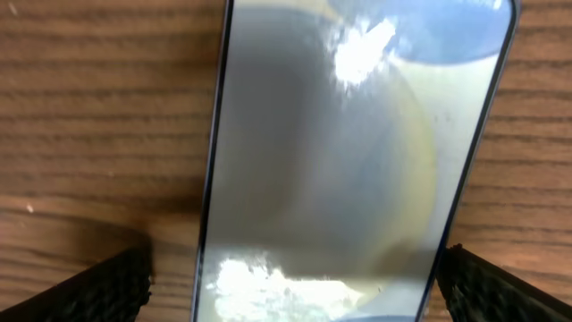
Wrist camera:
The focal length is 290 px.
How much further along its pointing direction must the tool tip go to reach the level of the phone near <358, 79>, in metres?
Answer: Roughly 0.016 metres.
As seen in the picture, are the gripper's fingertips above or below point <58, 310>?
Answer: The gripper's fingertips appear above point <58, 310> in the picture.
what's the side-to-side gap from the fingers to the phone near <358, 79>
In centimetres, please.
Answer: Probably 2.2 centimetres to the right.
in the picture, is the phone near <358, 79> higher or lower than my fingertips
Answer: In the picture, the phone near <358, 79> appears higher than the fingertips.
